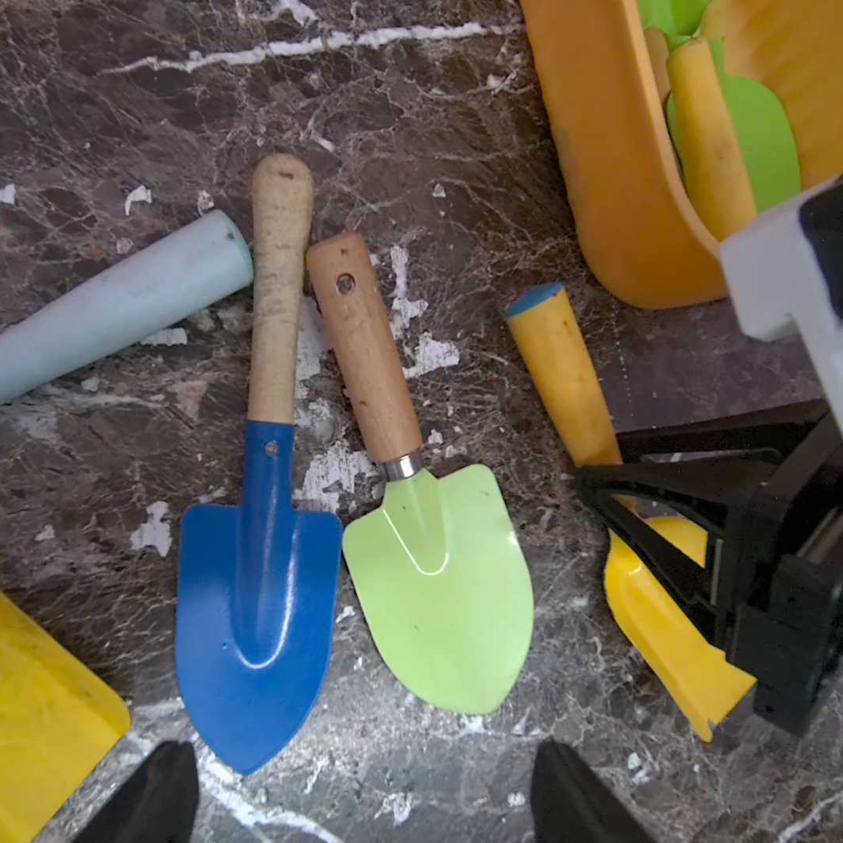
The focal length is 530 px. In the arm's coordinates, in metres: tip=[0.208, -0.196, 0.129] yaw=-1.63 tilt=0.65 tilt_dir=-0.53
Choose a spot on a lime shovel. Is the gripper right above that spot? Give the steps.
Lime shovel: pixel (430, 552)
Going straight down, the gripper lands at: (264, 641)
Error right in the picture ≈ 0.068 m
Error up in the picture ≈ 0.031 m
Picture right, in the arm's axes = (cos(yaw), sin(yaw)) = (cos(-1.63), sin(-1.63)) = (-0.059, -0.998)
Picture up, in the arm's axes = (-sin(yaw), cos(yaw)) = (0.998, -0.059)
Move = error right · picture right + error up · picture up = 0.068 · (-0.059, -0.998) + 0.031 · (0.998, -0.059) = (0.027, -0.070) m
Target = tip + move = (0.208, -0.196) + (0.027, -0.070) = (0.235, -0.266) m
Distance to move = √(0.027² + (-0.070)²) = 0.075 m
Lined up (within 0.02 m)? 0.075 ≥ 0.02, so no
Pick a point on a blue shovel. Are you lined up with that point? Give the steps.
Blue shovel: pixel (256, 595)
Going straight down, the gripper lands at: (264, 641)
Error right in the picture ≈ -0.003 m
Error up in the picture ≈ 0.017 m
Picture right, in the arm's axes = (cos(yaw), sin(yaw)) = (cos(-1.63), sin(-1.63)) = (-0.059, -0.998)
Picture up, in the arm's axes = (-sin(yaw), cos(yaw)) = (0.998, -0.059)
Move = error right · picture right + error up · picture up = -0.003 · (-0.059, -0.998) + 0.017 · (0.998, -0.059) = (0.017, 0.002) m
Target = tip + move = (0.208, -0.196) + (0.017, 0.002) = (0.225, -0.194) m
Distance to move = √(0.017² + 0.002²) = 0.017 m
Lined up (within 0.02 m)? 0.017 < 0.02, so yes
